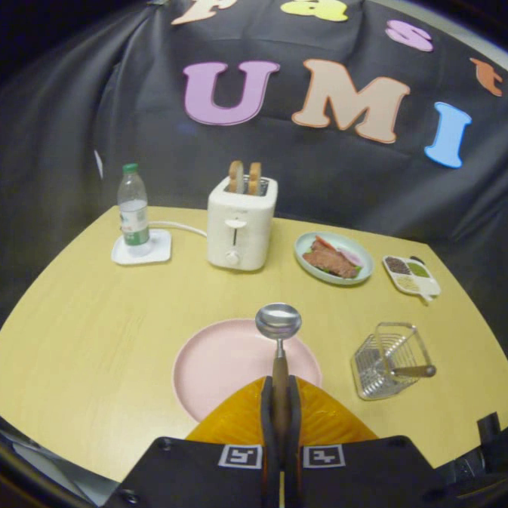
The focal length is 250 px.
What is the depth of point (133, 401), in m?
0.25
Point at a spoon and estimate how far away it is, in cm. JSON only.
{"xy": [279, 331], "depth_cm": 21.9}
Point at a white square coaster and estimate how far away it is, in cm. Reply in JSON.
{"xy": [142, 248], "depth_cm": 46.2}
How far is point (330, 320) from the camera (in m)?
0.45
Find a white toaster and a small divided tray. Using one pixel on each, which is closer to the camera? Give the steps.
White toaster: at (241, 223), depth ≈ 41.3 cm
Small divided tray: at (412, 275), depth ≈ 61.9 cm
Depths: 41.3 < 61.9
Answer: white toaster
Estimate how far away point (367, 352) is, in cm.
33.1
